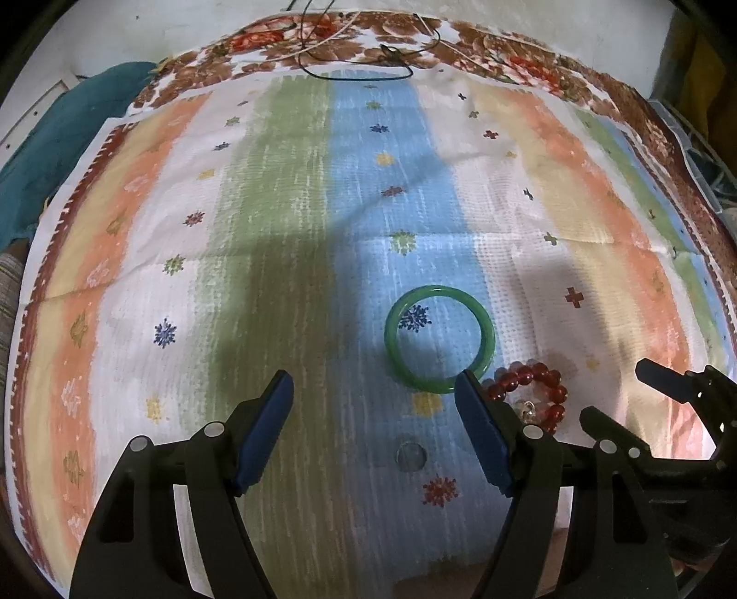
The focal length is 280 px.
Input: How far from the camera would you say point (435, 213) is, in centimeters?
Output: Somewhere near 22.7 cm.
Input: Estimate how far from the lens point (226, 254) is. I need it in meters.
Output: Estimated at 0.204 m.
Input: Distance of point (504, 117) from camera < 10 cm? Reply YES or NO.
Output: NO
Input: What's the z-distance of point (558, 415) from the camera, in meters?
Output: Maybe 0.158 m.
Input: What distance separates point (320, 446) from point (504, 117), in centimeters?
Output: It's about 46.3 cm.
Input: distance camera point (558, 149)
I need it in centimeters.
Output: Roughly 30.8 cm from the viewpoint.
